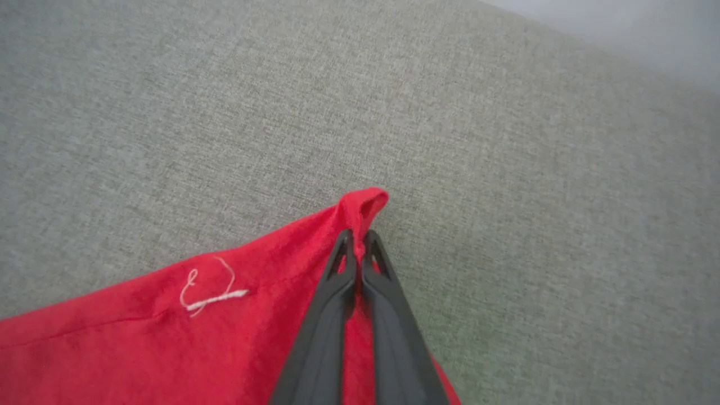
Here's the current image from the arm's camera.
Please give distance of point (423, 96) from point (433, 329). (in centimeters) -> 11.9 cm.
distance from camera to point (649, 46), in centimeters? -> 26.8 cm.
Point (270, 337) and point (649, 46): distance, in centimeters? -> 42.8 cm.
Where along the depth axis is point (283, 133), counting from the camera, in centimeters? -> 13.8 cm.
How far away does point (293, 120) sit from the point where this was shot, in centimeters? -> 14.1 cm.
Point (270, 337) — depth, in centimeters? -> 10.7 cm.
